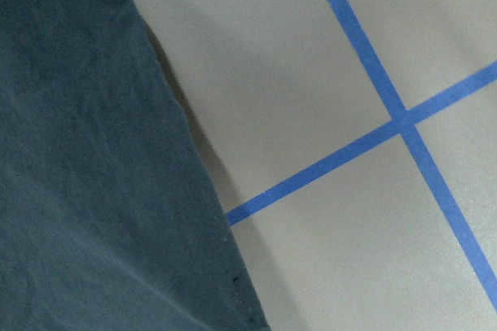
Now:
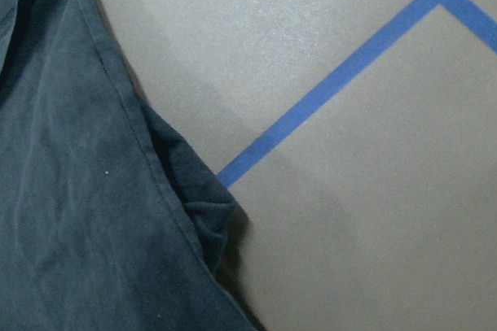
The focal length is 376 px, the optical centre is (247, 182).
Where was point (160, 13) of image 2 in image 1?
out of view
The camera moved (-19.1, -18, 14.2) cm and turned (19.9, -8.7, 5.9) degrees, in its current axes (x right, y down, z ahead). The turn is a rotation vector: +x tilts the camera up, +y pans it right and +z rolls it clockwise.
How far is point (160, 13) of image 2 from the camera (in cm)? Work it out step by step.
In image 1: out of view, so can't triangulate
Depth by eye ≈ 22.7 cm
